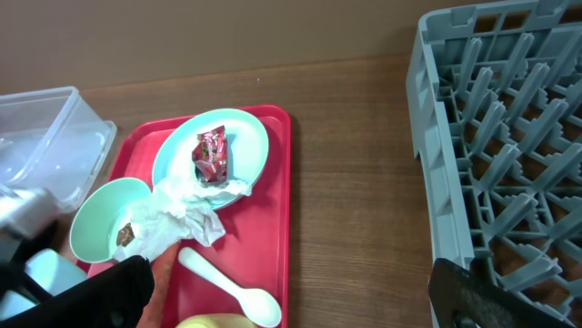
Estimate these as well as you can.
Operator: which one closer to camera, the surface at (172,76) or the surface at (340,46)?
Robot: the surface at (340,46)
Operator: Is the surface at (573,107) farther from the camera than the surface at (226,109)? Answer yes or no.
Robot: no
Operator: Find the distance between the surface at (445,289) and the camera. Round it.
Robot: around 9cm
Operator: Depth of the surface at (378,138) from the viewer? Round it.
Robot: around 42cm
Operator: what is distance of the surface at (75,68) to the camera
Round it.
Robot: around 61cm
Operator: The surface at (172,76) from the surface at (378,138), distance? Round it.
Robot: around 43cm
